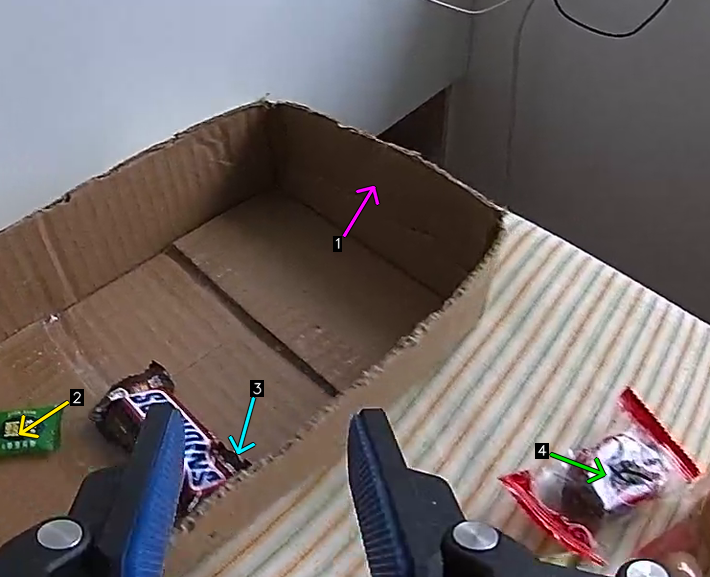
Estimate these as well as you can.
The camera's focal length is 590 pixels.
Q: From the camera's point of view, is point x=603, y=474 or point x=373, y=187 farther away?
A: Point x=373, y=187
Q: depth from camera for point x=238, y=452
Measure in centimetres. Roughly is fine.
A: 24 centimetres
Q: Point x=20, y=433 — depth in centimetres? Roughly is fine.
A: 22 centimetres
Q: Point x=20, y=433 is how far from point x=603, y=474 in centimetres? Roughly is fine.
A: 24 centimetres
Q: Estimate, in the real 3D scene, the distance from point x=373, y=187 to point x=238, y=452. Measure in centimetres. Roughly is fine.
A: 15 centimetres
